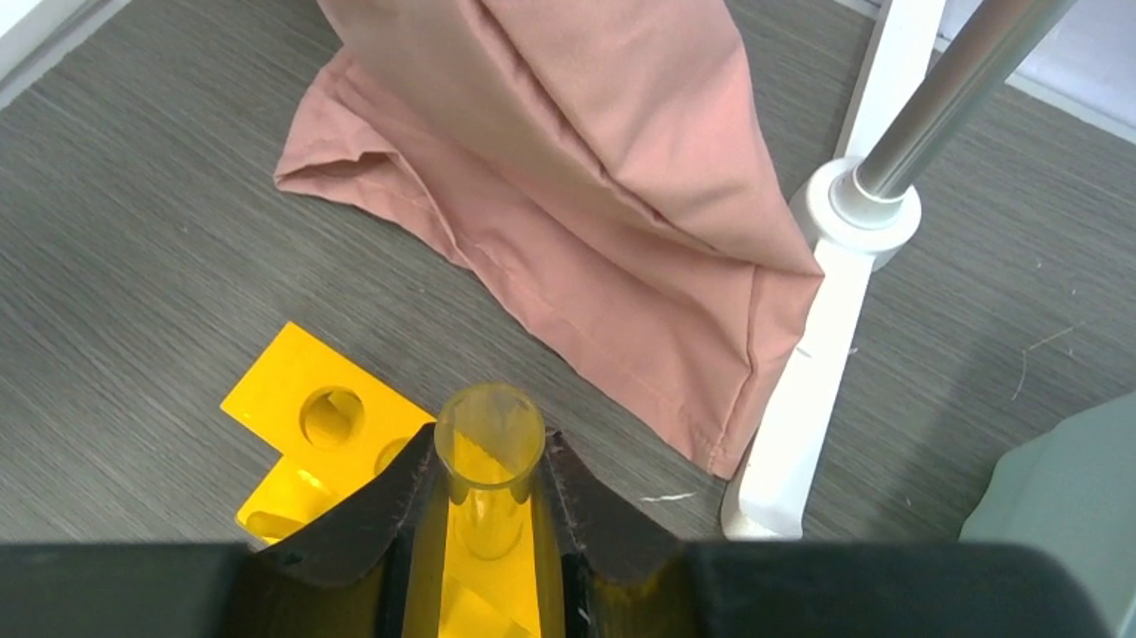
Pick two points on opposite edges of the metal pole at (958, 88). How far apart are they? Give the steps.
Actual span ≈ 2.2 cm
Edges: (935, 67), (977, 104)
Span in pixels = sqrt((977 - 935)^2 + (104 - 67)^2) = 56 px
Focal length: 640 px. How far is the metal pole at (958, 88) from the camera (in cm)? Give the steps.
Depth = focal length * actual span / span in pixels = 640 * 2.2 / 56 = 25.1 cm
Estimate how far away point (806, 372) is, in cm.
29.4
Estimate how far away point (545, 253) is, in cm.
32.5
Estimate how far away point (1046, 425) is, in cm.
30.8
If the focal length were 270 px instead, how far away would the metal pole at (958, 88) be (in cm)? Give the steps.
Depth = focal length * actual span / span in pixels = 270 * 2.2 / 56 = 10.6 cm
